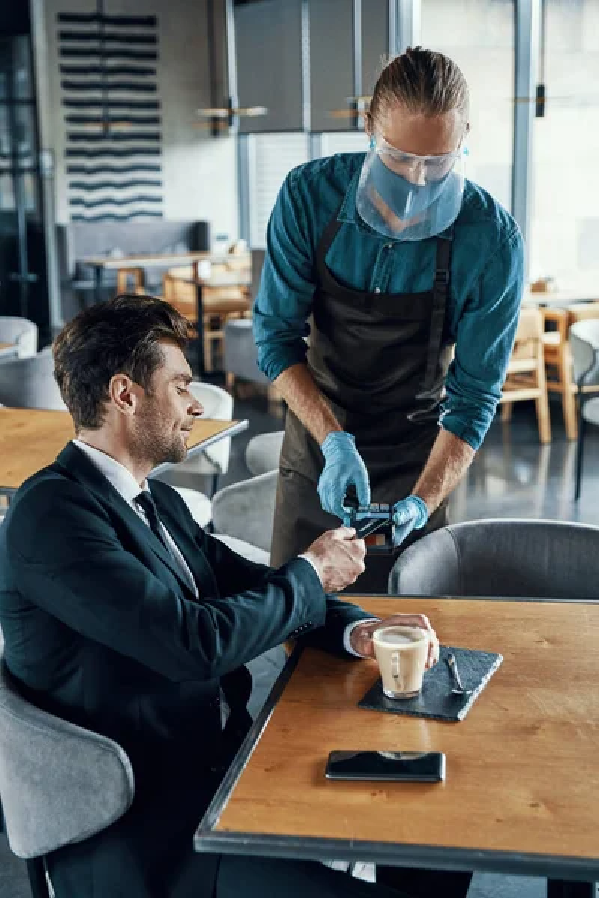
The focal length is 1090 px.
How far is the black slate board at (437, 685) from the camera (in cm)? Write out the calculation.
Endpoints: (359, 706), (501, 657)
Actual span ≈ 21.3 cm
Span in the image = √((501 - 359)² + (706 - 657)²) = 150 px
Distance from the camera = focal length · actual span / span in the image = 1090 · 21.3 / 150 = 154.8 cm
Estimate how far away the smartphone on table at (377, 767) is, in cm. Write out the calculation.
Endpoints: (325, 766), (445, 768)
Actual span ≈ 14.4 cm
Span in the image = √((445 - 325)² + (768 - 766)²) = 120 px
Distance from the camera = focal length · actual span / span in the image = 1090 · 14.4 / 120 = 130.8 cm
